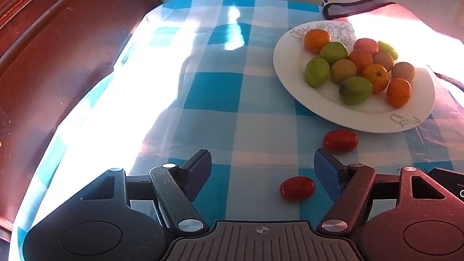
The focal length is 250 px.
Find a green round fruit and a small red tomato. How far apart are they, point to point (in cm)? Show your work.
Green round fruit: at (316, 70), depth ≈ 24.8 cm
Small red tomato: at (336, 141), depth ≈ 20.1 cm
Gap in the image plane ≈ 6.5 cm
Depth gap = 24.8 - 20.1 = 4.7 cm
Distance = √(gap in the image plane² + depth gap²) = √(6.5² + 4.7²) = 8.0 cm
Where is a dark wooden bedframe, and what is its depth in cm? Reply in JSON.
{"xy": [72, 8], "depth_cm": 19.4}
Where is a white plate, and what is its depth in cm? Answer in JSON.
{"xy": [375, 116], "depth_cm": 22.4}
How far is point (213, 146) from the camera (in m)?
0.211
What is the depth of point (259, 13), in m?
0.383
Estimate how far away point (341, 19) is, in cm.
36.3
